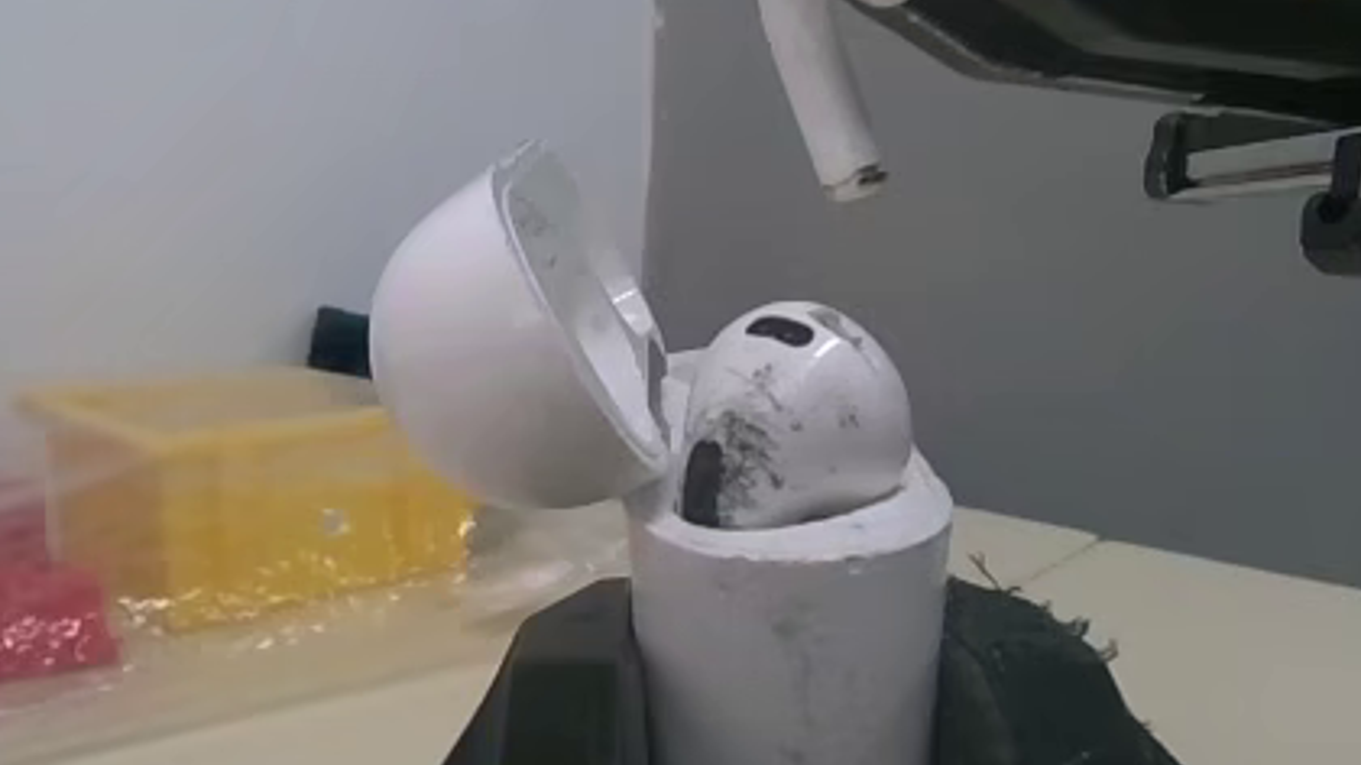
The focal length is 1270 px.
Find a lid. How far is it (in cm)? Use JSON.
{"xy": [520, 361], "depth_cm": 7.1}
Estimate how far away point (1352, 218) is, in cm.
11.9
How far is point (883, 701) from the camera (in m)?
0.077
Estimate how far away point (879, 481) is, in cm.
7.6
